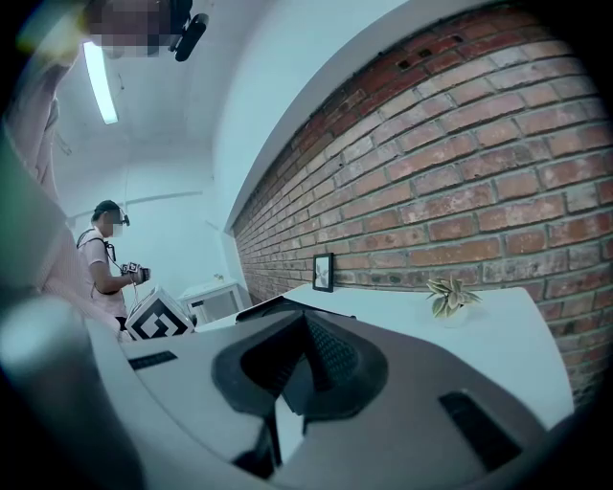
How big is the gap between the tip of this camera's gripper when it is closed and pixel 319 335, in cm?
2.9

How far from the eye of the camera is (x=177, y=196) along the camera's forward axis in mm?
1690

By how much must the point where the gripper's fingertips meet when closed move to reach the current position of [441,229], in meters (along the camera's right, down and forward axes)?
(0.322, -0.084, 0.163)

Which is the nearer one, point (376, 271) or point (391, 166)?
point (391, 166)

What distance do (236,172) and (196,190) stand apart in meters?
1.543

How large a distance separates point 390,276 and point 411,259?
0.275 feet

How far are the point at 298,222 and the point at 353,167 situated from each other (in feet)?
1.227

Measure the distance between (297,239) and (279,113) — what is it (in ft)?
1.854

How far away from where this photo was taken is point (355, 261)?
1.589ft

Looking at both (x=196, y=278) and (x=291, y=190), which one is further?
(x=196, y=278)

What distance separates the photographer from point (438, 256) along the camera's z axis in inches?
11.14

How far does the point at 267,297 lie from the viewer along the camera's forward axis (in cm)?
132.1

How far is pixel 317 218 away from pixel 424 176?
405mm

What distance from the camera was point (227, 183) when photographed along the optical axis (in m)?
1.227

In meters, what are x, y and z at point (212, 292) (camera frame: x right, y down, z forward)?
(-0.875, 0.461, 1.151)

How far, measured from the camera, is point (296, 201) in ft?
2.249

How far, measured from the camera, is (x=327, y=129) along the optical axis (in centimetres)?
45.7

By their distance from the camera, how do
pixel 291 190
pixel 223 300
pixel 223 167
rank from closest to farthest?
1. pixel 291 190
2. pixel 223 167
3. pixel 223 300

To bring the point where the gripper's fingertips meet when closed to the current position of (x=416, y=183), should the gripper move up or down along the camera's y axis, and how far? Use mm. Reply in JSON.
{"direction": "up", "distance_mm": 199}

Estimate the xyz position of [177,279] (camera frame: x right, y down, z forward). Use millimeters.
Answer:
(-1799, 522, 1575)

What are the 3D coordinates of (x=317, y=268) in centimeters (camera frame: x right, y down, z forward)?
(4.2, 11.1, 60.6)

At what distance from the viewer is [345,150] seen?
0.426m

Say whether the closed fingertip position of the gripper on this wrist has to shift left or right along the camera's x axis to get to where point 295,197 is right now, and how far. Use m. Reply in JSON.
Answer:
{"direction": "left", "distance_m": 0.052}

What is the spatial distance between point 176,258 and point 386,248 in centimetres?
240.4

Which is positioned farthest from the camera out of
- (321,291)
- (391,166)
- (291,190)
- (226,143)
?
(226,143)

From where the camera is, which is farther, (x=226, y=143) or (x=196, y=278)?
(x=196, y=278)

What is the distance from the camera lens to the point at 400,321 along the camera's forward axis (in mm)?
264
